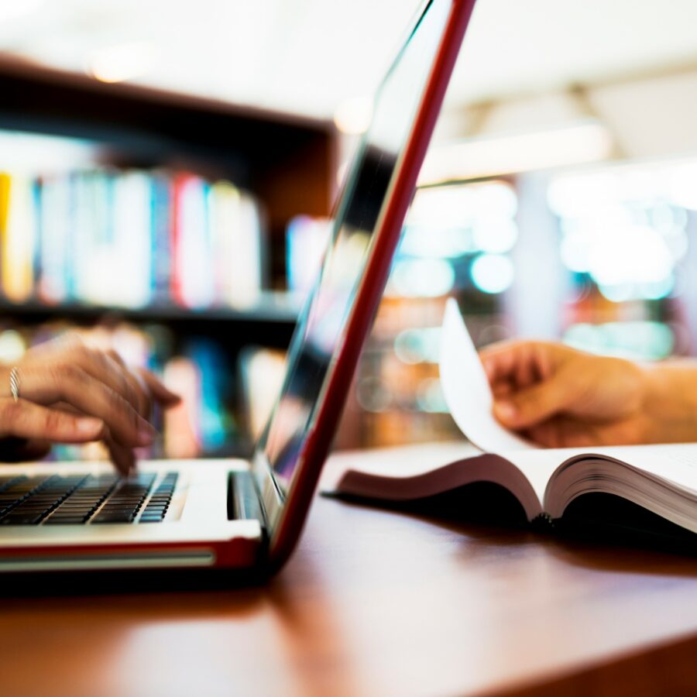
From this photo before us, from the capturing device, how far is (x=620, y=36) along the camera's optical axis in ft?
12.2

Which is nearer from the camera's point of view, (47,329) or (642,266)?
(47,329)

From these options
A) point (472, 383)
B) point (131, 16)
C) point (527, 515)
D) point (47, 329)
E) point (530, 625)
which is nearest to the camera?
point (530, 625)

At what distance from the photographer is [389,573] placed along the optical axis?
423 millimetres

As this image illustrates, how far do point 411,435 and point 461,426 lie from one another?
4.38 meters

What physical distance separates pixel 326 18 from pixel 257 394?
229cm

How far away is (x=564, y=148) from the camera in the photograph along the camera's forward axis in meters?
4.17

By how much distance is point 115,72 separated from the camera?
3.54m

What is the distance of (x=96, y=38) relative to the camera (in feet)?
10.7

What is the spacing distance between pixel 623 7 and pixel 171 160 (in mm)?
2491

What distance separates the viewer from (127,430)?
521mm

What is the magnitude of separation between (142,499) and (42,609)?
156 millimetres

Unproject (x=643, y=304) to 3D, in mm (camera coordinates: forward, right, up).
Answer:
(4477, 1839, 272)

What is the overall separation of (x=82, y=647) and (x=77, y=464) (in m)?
0.61

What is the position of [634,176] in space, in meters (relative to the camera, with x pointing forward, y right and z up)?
(4.45, 1.77, 1.06)

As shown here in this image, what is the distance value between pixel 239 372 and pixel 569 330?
342 cm

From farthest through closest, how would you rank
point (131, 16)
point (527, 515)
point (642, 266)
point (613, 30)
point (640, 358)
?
point (642, 266) > point (613, 30) > point (131, 16) > point (640, 358) > point (527, 515)

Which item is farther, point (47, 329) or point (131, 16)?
point (131, 16)

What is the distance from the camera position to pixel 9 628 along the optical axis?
34 cm

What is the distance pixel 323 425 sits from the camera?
1.11 feet

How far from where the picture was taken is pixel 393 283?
515 cm

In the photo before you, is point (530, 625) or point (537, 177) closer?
point (530, 625)

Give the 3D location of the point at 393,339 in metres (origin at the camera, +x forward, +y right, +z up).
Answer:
(5.12, 0.32, 0.06)
